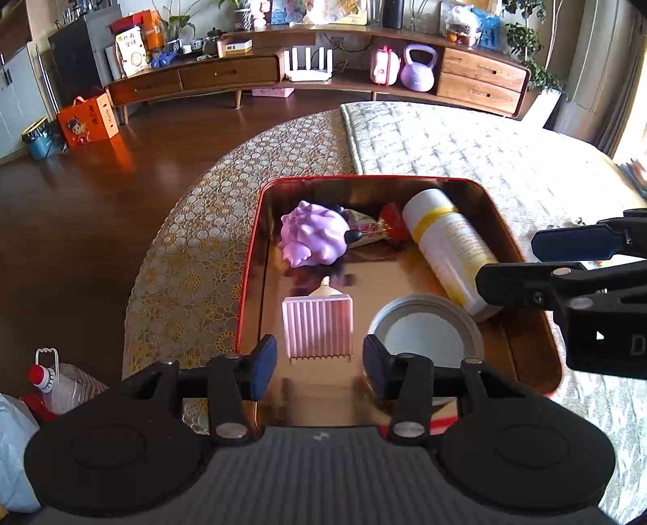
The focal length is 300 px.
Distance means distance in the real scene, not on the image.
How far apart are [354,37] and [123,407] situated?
1.939 meters

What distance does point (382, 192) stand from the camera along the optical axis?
237 millimetres

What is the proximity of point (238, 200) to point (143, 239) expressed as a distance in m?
0.881

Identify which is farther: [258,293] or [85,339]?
[85,339]

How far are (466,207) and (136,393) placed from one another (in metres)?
0.259

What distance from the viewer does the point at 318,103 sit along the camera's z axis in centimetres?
156.3

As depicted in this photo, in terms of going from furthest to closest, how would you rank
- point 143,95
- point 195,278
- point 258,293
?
point 143,95
point 195,278
point 258,293

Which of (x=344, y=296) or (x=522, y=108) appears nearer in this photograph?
(x=344, y=296)

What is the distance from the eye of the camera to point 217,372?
0.088m

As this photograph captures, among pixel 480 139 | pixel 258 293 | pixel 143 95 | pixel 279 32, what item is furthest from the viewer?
pixel 143 95

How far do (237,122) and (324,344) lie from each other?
158.0 centimetres

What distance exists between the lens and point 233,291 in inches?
9.39

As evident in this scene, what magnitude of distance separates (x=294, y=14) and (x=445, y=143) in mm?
1542

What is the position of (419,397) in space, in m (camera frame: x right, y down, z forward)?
(0.026, 0.034, 0.073)

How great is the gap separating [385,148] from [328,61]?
4.567 ft

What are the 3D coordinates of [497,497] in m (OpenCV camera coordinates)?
(0.031, 0.040, 0.035)

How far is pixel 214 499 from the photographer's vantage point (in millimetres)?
39

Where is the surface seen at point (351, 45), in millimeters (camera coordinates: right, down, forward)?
(180, -1321, 1425)

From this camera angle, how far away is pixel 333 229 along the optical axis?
0.211 m

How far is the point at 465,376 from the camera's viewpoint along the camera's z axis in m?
0.081

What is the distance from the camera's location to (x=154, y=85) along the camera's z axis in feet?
4.393

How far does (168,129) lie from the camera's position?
1.454 meters

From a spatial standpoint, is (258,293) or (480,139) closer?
(258,293)
